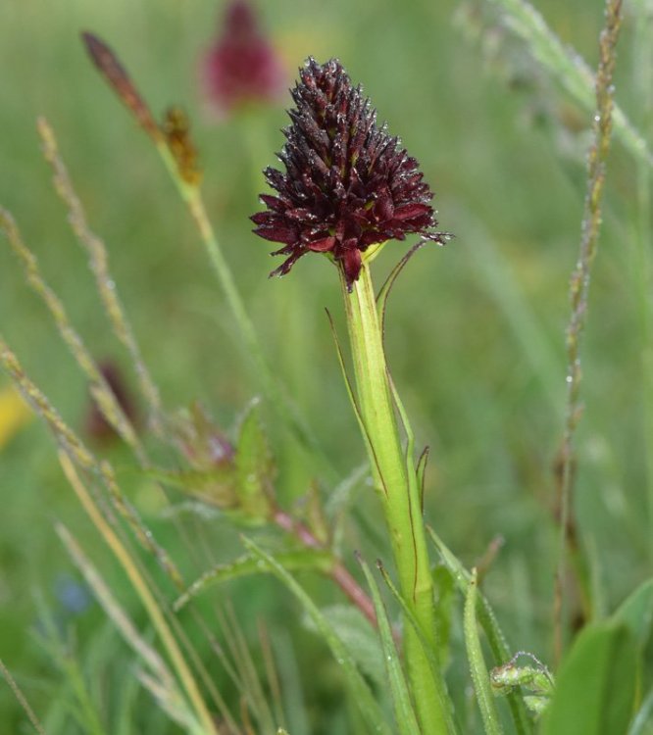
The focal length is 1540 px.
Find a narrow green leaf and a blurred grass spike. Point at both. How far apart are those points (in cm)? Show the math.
Narrow green leaf: at (352, 393), depth ≈ 14.9 cm
Blurred grass spike: at (195, 205), depth ≈ 19.5 cm
Offset across the image ≈ 3.0 cm
Depth offset = 19.5 - 14.9 = 4.6 cm
Distance = sqrt(offset across the image^2 + depth offset^2) = sqrt(3.0^2 + 4.6^2) = 5.5 cm
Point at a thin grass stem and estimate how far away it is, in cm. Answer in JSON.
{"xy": [99, 270], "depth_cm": 19.1}
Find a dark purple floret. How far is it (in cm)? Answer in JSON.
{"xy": [340, 177], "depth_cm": 14.6}
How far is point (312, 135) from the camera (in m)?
0.147
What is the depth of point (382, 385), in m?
0.147
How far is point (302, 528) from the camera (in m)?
0.183
